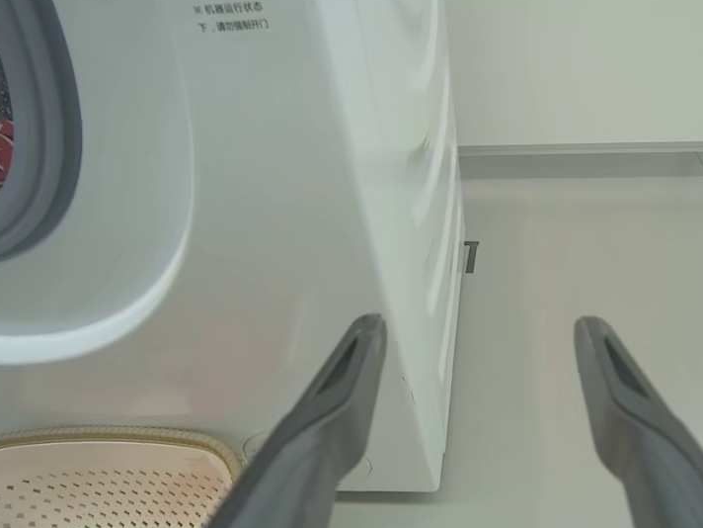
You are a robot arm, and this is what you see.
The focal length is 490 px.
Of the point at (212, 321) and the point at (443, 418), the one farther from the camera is the point at (443, 418).
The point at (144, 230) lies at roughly 314 millimeters from the camera.
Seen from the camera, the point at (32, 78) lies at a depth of 267 millimeters.
